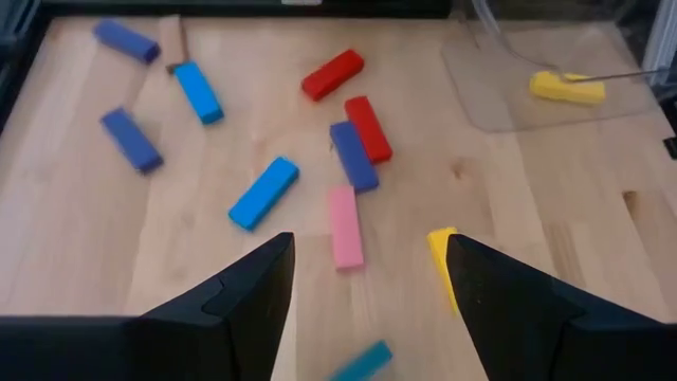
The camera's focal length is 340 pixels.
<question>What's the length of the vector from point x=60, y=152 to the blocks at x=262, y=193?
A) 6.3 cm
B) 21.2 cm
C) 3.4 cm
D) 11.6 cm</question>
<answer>B) 21.2 cm</answer>
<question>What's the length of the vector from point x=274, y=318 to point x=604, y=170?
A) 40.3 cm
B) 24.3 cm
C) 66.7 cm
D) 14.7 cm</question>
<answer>A) 40.3 cm</answer>
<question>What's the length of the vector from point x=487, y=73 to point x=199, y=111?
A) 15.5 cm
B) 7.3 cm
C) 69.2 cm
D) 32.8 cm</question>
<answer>D) 32.8 cm</answer>
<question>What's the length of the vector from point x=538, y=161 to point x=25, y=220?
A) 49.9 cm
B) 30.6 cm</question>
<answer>A) 49.9 cm</answer>
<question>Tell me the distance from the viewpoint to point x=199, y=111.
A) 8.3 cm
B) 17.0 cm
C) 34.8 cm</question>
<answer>C) 34.8 cm</answer>
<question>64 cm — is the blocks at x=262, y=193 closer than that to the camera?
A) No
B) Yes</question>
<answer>B) Yes</answer>
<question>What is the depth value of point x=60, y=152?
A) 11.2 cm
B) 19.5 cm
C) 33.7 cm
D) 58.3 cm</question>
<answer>C) 33.7 cm</answer>
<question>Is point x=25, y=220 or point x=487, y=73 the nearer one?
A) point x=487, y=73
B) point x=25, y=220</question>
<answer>B) point x=25, y=220</answer>
